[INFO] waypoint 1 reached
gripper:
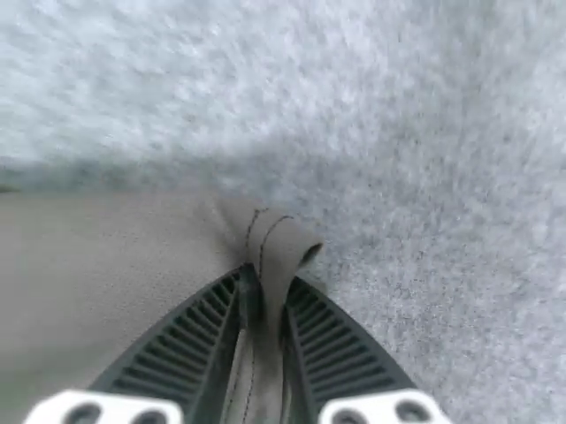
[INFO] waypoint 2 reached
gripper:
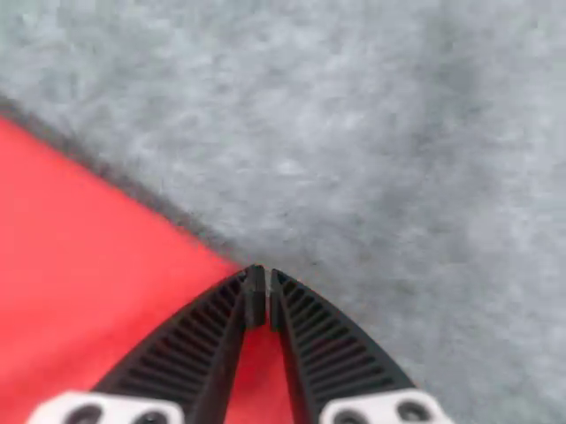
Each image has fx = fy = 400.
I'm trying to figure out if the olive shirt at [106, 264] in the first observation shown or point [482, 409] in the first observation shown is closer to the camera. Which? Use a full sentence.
That's the olive shirt at [106, 264] in the first observation shown.
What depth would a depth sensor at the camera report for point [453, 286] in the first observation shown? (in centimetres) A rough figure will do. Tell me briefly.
Looks like 18 cm.
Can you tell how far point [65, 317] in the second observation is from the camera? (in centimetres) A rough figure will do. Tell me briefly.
Depth: 11 cm.
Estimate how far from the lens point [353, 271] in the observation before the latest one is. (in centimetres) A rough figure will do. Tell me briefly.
Maybe 17 cm.
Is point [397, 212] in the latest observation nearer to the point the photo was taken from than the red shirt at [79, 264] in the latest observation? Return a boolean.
False
